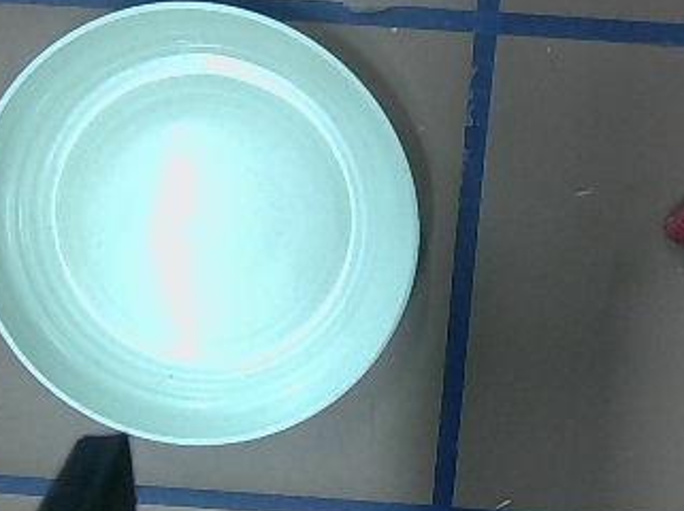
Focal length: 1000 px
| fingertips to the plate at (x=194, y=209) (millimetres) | 309 |
